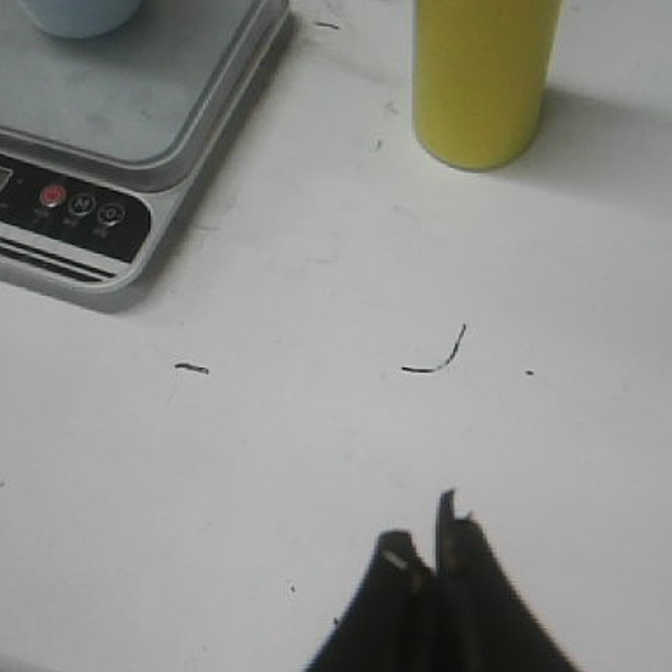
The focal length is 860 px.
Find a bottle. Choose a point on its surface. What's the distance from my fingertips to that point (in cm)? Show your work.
Where the fingertips would meet: at (438, 595), depth ≈ 11.7 cm
Bottle: at (483, 56), depth ≈ 37.5 cm
Ahead = object depth - fingertip depth = 37.5 - 11.7 = 25.8 cm
Right of the fingertips ≈ 2.6 cm
Down from the fingertips ≈ -16.3 cm
Straight-line distance = sqrt(ahead^2 + right^2 + down^2) = sqrt(25.8^2 + 2.6^2 + (-16.3)^2) = 30.6 cm
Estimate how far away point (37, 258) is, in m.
0.380
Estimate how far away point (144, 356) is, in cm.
37.9
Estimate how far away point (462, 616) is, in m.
0.088
